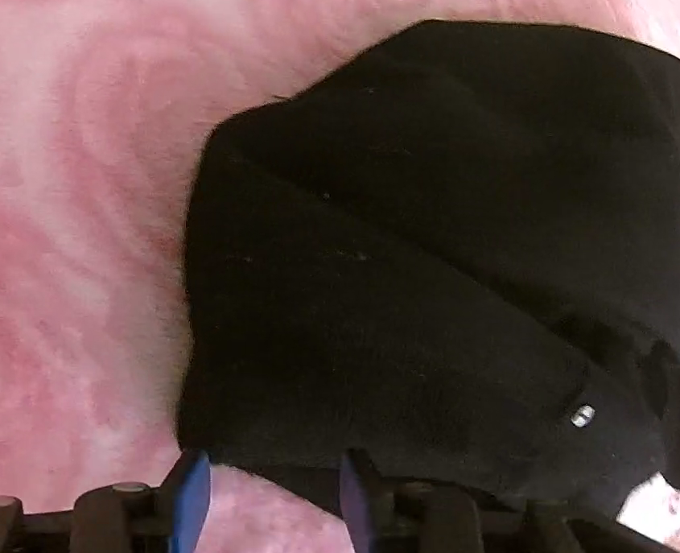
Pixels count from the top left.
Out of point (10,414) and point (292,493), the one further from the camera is point (292,493).
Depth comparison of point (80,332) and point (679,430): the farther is point (679,430).
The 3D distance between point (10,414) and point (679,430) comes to 492 mm.
